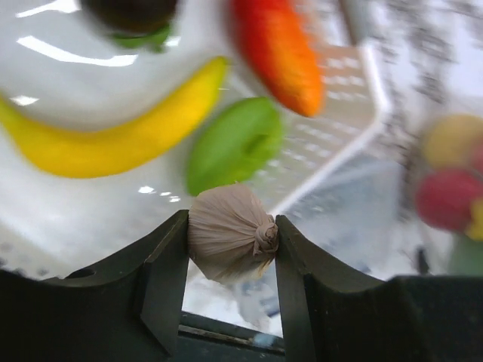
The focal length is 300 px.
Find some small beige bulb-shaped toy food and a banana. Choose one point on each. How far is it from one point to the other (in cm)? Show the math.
Small beige bulb-shaped toy food: at (229, 241), depth ≈ 12.2 cm
Banana: at (113, 136), depth ≈ 19.8 cm
Gap across the image ≈ 9.9 cm
Depth gap = 19.8 − 12.2 = 7.6 cm
Total distance = √(gap across the image² + depth gap²) = √(9.9² + 7.6²) = 12.5 cm
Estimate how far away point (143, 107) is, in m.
0.23
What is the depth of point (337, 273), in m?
0.07
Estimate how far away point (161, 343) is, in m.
0.09
